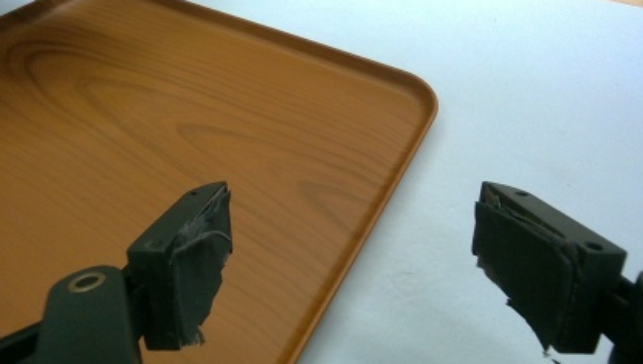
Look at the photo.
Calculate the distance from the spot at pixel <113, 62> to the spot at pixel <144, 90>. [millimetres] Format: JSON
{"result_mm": 51}
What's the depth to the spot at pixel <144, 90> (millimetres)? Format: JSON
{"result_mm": 258}
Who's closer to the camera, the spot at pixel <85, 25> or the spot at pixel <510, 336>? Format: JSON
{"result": "spot at pixel <510, 336>"}
